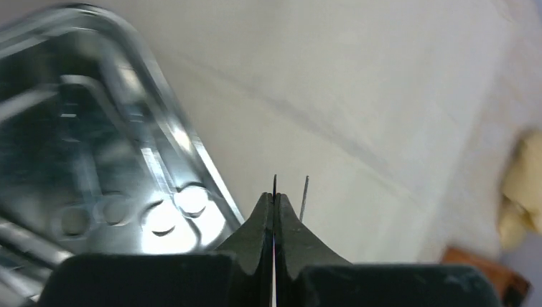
Depth comparison between pixel (39,239) and pixel (240,216): which is farther?
Options: pixel (39,239) | pixel (240,216)
pixel (240,216)
Which one is less deep in the scene, pixel (207,222) or pixel (479,63)?
Options: pixel (479,63) | pixel (207,222)
pixel (207,222)
Depth-wise, which is further back, pixel (314,247) or pixel (52,95)?
Options: pixel (314,247) | pixel (52,95)
pixel (52,95)
please estimate depth for pixel (49,216)
Options: 0.099 m | 0.213 m
0.213 m
Kindly provide the distance between pixel (479,63) and pixel (49,216).
Options: 0.881 m | 0.571 m
0.571 m
What's the 3D distance pixel (207,222) to pixel (52,95)?
Options: 0.547 m | 0.154 m | 0.290 m
0.154 m
